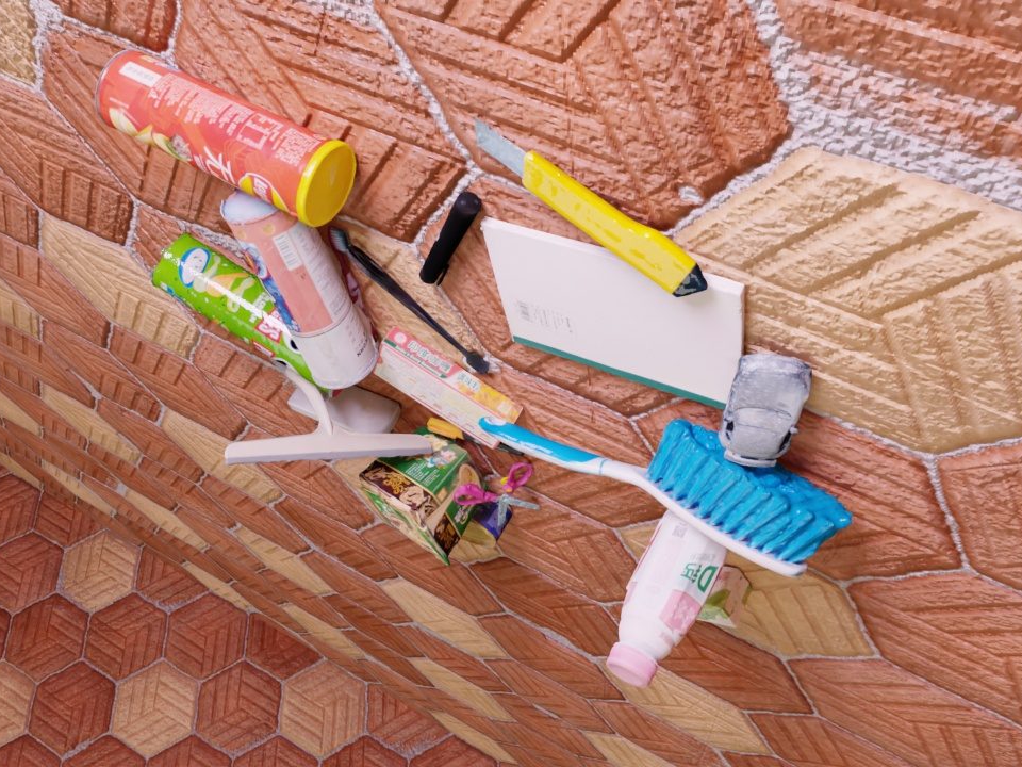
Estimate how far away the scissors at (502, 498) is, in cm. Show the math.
Edges: (452, 499), (533, 468)
Physical size across the view ≈ 9.8 cm
Size in pixels = sqrt((533 - 452)^2 + (499 - 468)^2) = 87 px
Focal length ≈ 980 px
Depth = focal length * physical size / size in pixels = 980 * 9.8 / 87 = 110.4 cm
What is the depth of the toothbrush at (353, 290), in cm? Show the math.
Edges: (334, 227), (376, 341)
Physical size across the view ≈ 12.0 cm
Size in pixels = sqrt((376 - 334)^2 + (341 - 227)^2) = 121 px
Depth = focal length * physical size / size in pixels = 980 * 12.0 / 121 = 97.2 cm
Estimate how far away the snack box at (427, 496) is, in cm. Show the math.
Edges: (362, 470), (460, 539)
Physical size across the view ≈ 13.9 cm
Size in pixels = sqrt((460 - 362)^2 + (539 - 470)^2) = 120 px
Depth = focal length * physical size / size in pixels = 980 * 13.9 / 120 = 113.5 cm
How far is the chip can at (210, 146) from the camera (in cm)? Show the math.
Edges: (101, 72), (348, 195)
Physical size across the view ≈ 22.6 cm
Size in pixels = sqrt((348 - 101)^2 + (195 - 72)^2) = 276 px
Depth = focal length * physical size / size in pixels = 980 * 22.6 / 276 = 80.2 cm
